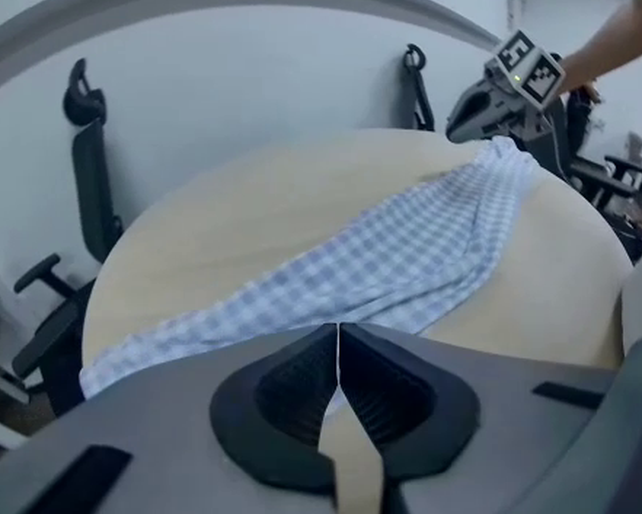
Prompt: If you measured straight from the spot at pixel (150, 213) to the cloth near (379, 254) with a ruler, what would you get? Answer in mm. Answer in JSON.
Response: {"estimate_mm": 506}

Prompt: If you measured straight from the spot at pixel (339, 51) to the spot at pixel (380, 190) with a ruler, what would you get? Answer in mm. Answer in JSON.
Response: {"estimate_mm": 1070}

Prompt: If you measured straight from the spot at pixel (261, 255) to the spot at pixel (230, 37) with a ruler, what would you get? Answer in mm. Answer in JSON.
Response: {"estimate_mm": 980}

Prompt: If you measured straight from the spot at pixel (291, 273) to the spot at pixel (339, 80) with a ruler, what would you get? Answer in mm. Answer in JSON.
Response: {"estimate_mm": 1204}

